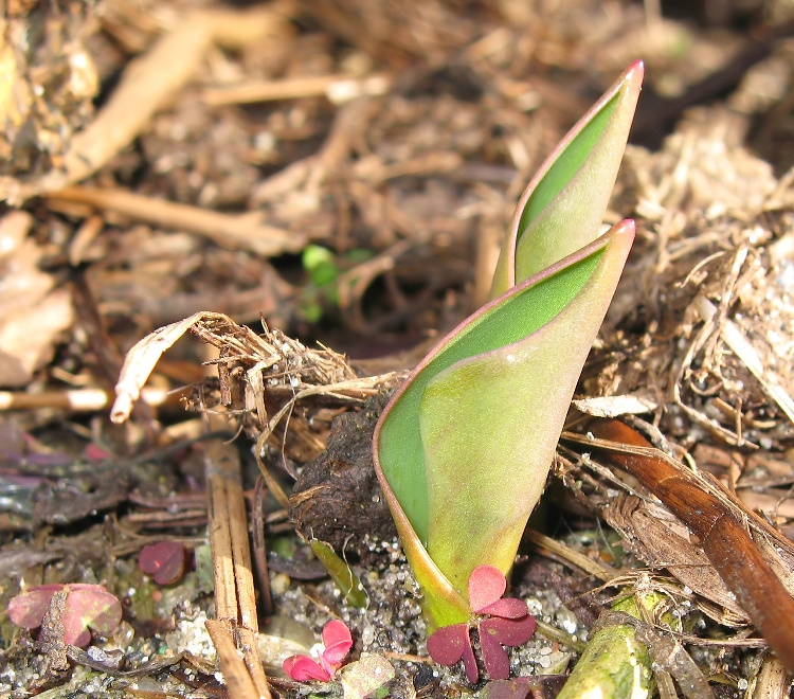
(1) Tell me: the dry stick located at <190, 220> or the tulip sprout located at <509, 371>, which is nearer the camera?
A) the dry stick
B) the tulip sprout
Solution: B) the tulip sprout
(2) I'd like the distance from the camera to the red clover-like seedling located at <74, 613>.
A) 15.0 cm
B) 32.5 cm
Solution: A) 15.0 cm
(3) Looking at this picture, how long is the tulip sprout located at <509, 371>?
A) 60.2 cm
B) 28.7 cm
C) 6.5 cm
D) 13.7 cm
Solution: C) 6.5 cm
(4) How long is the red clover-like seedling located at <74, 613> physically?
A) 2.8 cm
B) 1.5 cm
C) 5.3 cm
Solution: B) 1.5 cm
